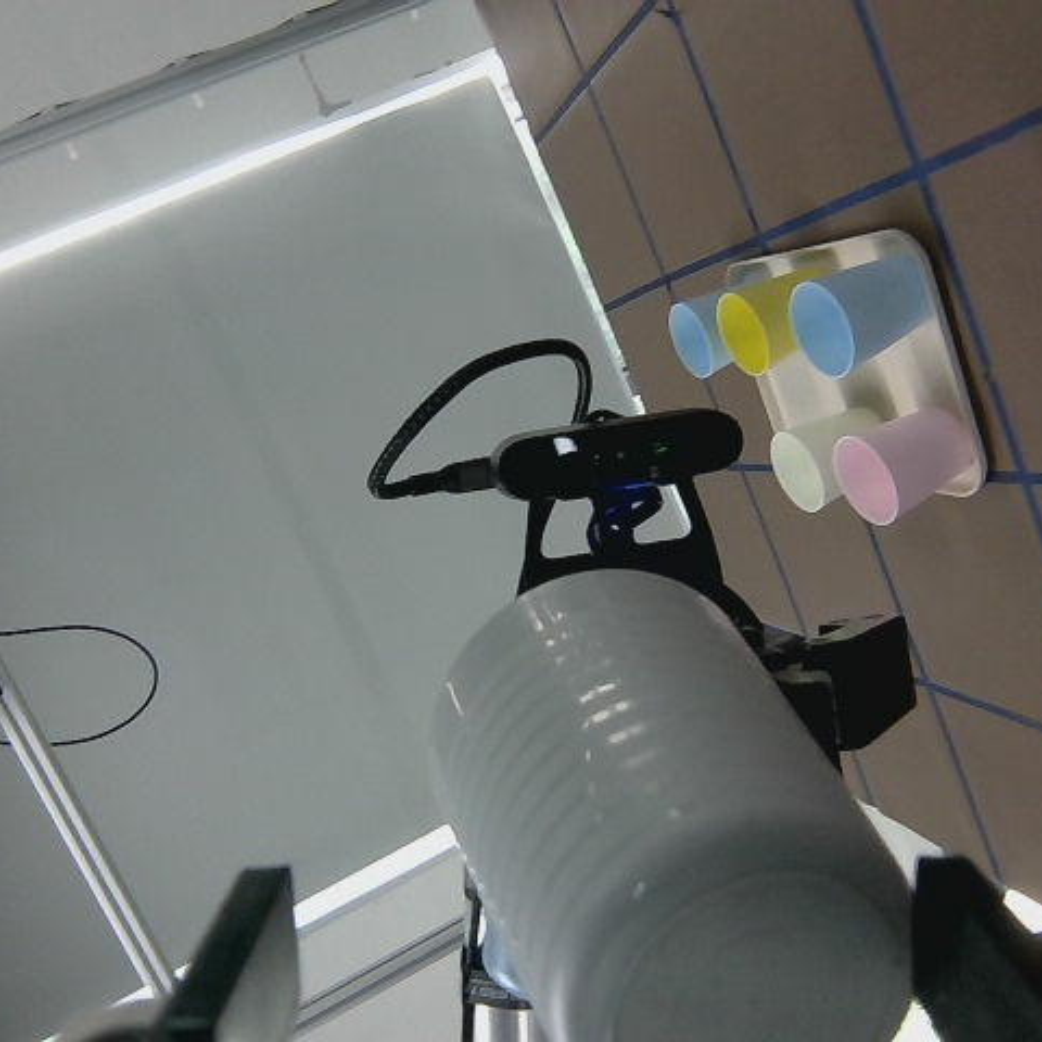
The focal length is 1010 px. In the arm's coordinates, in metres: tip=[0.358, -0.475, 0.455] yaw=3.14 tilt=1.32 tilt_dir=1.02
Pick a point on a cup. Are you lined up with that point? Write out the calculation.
Cup: at (671, 849)
Spot straight below the gripper: (597, 884)
Offset right in the image ≈ 0.002 m
Offset up in the image ≈ 0.017 m
Image right, in the arm's axes = (cos(yaw), sin(yaw)) = (cos(3.14), sin(3.14)) = (-1.000, 0.002)
Image up, in the arm's axes = (-sin(yaw), cos(yaw)) = (-0.002, -1.000)
Move = offset right · image right + offset up · image up = 0.002 · (-1.000, 0.002) + 0.017 · (-0.002, -1.000) = (-0.002, -0.017) m
Target = tip + move = (0.358, -0.475) + (-0.002, -0.017) = (0.356, -0.492) m
Length of the move = √((-0.002)² + (-0.017)²) = 0.017 m
Lined up (within 0.02 m)? 0.017 < 0.02, so yes
